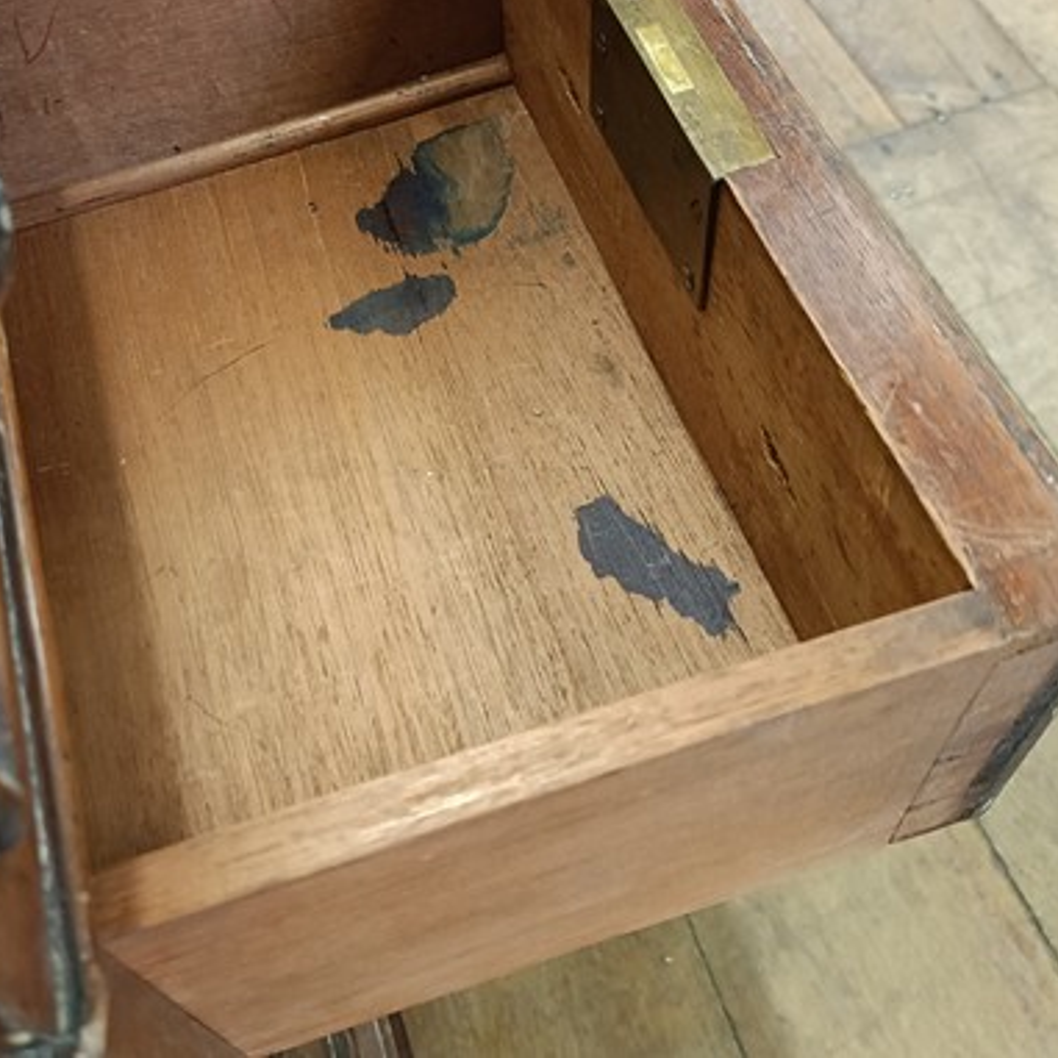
the brass lock plate located at [667, 112] depth from viewpoint:
0.53 m
lens-to-wooden drawer bottom located at [356, 479] distance:
0.60 m
